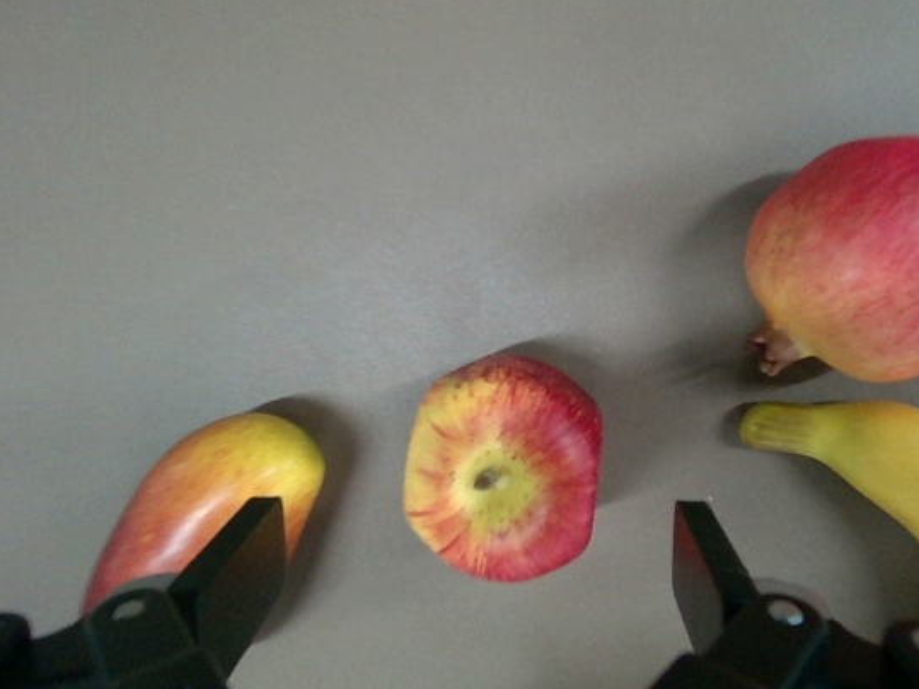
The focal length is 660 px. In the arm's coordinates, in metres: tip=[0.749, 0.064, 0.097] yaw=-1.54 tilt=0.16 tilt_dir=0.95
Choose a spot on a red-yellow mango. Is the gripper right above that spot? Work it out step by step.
Red-yellow mango: pixel (200, 503)
Going straight down, the gripper lands at: (502, 491)
Gap right in the image ≈ -0.109 m
Gap up in the image ≈ -0.011 m
Image right, in the arm's axes = (cos(yaw), sin(yaw)) = (cos(-1.54), sin(-1.54)) = (0.031, -1.000)
Image up, in the arm's axes = (-sin(yaw), cos(yaw)) = (1.000, 0.031)
Move = gap right × image right + gap up × image up = -0.109 × (0.031, -1.000) + (-0.011) × (1.000, 0.031) = (-0.014, 0.109) m
Goal = tip + move = (0.749, 0.064) + (-0.014, 0.109) = (0.735, 0.173) m
Length of the move = √((-0.014)² + 0.109²) = 0.110 m
Lined up (within 0.02 m)? 0.110 ≥ 0.02, so no
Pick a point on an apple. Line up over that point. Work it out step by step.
Apple: pixel (502, 464)
Going straight down, the gripper lands at: (502, 491)
Gap right in the image ≈ 0.000 m
Gap up in the image ≈ 0.008 m
Image right, in the arm's axes = (cos(yaw), sin(yaw)) = (cos(-1.54), sin(-1.54)) = (0.031, -1.000)
Image up, in the arm's axes = (-sin(yaw), cos(yaw)) = (1.000, 0.031)
Move = gap right × image right + gap up × image up = 0.000 × (0.031, -1.000) + 0.008 × (1.000, 0.031) = (0.008, 0.000) m
Goal = tip + move = (0.749, 0.064) + (0.008, 0.000) = (0.757, 0.064) m
Length of the move = √(0.008² + 0.000²) = 0.008 m
Lined up before moving (within 0.02 m)? 0.008 < 0.02, so yes
